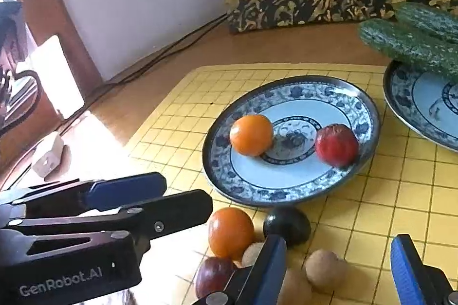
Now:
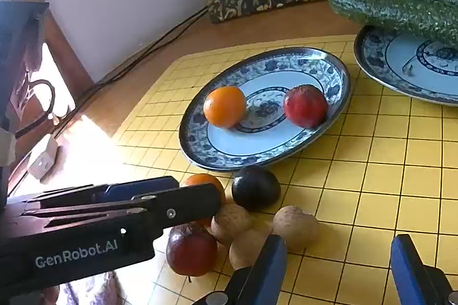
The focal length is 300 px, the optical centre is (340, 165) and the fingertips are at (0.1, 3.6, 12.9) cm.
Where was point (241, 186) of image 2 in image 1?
[273, 225]
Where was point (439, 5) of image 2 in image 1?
out of view
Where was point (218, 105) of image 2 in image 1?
[245, 134]
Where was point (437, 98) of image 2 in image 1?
out of view
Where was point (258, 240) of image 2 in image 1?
[293, 282]
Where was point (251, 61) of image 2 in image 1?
[276, 85]
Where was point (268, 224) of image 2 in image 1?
[297, 262]
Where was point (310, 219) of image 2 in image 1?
[343, 264]
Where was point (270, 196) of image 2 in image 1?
[301, 236]
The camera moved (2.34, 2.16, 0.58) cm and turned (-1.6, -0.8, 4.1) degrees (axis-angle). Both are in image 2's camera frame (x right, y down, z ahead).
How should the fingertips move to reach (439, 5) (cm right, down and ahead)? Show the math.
Same point in image 1: out of view, so can't triangulate
Depth by eye ≈ 21.3 cm
Right of the camera ≈ 8.1 cm
Down from the camera ≈ -13.2 cm
From the fingertips = (right, down, depth) - fingertips = (8.1, -13.2, 21.3) - (0.1, 3.6, 12.9) = (8.0, -16.8, 8.4) cm
If I closed now, would that point be between the fingertips? no
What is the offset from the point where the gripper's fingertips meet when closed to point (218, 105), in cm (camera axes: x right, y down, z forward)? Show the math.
Same point in image 1: (245, 134)
Lens distortion: too large to triangulate
Depth by eye ≈ 21.1 cm
Right of the camera ≈ -9.3 cm
Down from the camera ≈ -4.5 cm
From the fingertips = (right, down, depth) - fingertips = (-9.3, -4.5, 21.1) - (0.1, 3.6, 12.9) = (-9.4, -8.1, 8.2) cm
If I closed now, would that point be between the fingertips? no
